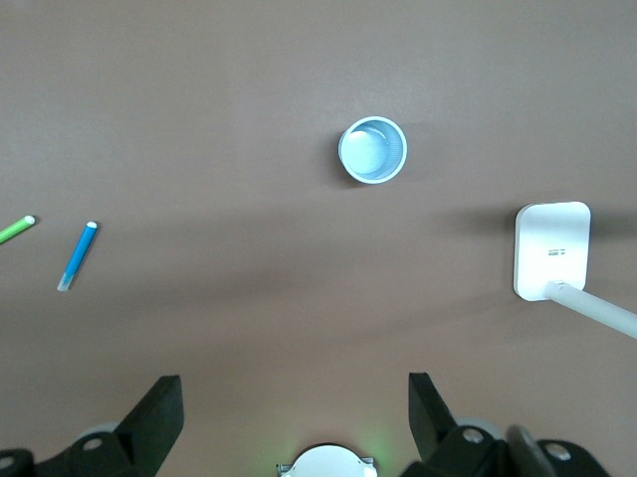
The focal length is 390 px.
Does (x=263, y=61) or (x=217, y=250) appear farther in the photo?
(x=217, y=250)

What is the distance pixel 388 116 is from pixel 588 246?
40.7cm

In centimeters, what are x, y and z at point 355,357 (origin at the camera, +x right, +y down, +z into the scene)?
(6.3, 21.2, 69.7)

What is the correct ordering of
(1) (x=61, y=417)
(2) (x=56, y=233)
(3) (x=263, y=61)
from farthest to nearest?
1. (1) (x=61, y=417)
2. (2) (x=56, y=233)
3. (3) (x=263, y=61)

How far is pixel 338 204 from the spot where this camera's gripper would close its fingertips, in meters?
0.49

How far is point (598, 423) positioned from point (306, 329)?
60.4 cm

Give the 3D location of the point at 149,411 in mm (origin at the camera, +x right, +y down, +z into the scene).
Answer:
(-54, 54, 121)

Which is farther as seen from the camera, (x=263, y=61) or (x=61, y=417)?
(x=61, y=417)

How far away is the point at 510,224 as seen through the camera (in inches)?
25.66

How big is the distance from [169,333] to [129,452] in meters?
0.61

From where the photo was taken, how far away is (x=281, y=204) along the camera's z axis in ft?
2.08

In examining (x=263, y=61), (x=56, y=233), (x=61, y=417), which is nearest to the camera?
(x=263, y=61)

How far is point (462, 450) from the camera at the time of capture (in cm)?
9.8

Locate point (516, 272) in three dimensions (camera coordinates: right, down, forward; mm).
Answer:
(338, 57, 664)

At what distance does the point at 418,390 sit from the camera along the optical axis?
0.440ft

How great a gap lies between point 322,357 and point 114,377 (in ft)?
1.24

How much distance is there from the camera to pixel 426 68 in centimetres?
59.3

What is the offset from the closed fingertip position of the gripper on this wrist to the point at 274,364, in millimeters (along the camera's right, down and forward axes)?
(-73, 165, 531)

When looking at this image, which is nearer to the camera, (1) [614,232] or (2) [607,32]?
(2) [607,32]

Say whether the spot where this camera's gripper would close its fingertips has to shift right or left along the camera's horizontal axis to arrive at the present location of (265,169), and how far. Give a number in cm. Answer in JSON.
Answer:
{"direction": "left", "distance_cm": 7.9}

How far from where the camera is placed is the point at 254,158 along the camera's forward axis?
0.62m

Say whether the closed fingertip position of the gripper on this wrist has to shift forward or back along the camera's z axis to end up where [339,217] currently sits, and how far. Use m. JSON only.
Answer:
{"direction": "forward", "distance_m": 0.477}

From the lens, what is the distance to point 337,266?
659mm

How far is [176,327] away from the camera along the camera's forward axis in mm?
674

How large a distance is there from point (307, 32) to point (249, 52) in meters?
0.09

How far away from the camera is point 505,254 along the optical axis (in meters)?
0.66

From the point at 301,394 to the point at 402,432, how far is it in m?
0.21
